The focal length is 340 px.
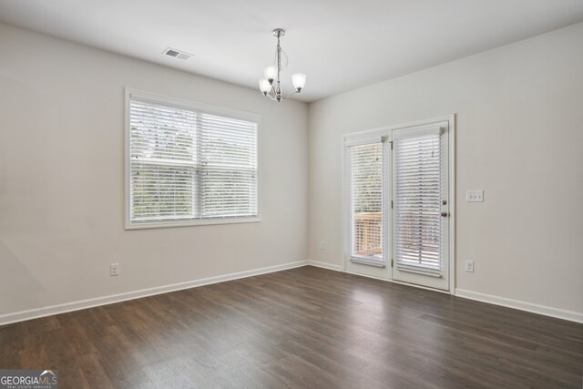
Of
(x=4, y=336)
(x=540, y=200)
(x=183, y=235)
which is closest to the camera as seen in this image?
(x=4, y=336)

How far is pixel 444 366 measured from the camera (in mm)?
2346

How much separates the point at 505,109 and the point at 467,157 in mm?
617

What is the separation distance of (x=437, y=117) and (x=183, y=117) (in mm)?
3249

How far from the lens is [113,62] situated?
151 inches

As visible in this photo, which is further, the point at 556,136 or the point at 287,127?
the point at 287,127

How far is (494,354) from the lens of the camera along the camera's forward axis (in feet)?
8.25

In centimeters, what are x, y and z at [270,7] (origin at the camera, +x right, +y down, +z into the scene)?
(-19, -164, 295)

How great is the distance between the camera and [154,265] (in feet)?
13.5

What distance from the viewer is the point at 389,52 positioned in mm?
3832

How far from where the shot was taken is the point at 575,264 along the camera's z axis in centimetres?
321

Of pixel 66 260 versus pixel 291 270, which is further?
pixel 291 270

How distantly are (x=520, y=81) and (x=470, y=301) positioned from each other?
2449mm

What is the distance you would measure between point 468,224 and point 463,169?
65cm

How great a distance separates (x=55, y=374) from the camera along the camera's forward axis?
226 cm

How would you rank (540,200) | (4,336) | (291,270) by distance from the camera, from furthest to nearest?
(291,270) > (540,200) > (4,336)

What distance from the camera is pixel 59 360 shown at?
8.05 ft

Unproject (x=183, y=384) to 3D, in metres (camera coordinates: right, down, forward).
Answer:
(-0.69, 1.21, 2.14)

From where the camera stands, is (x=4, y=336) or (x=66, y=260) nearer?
(x=4, y=336)

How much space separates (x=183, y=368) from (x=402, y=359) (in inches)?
61.7

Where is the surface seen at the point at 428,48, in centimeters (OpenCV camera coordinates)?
(152, -162, 372)

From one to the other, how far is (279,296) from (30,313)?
8.25 ft

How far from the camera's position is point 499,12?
2.99 m
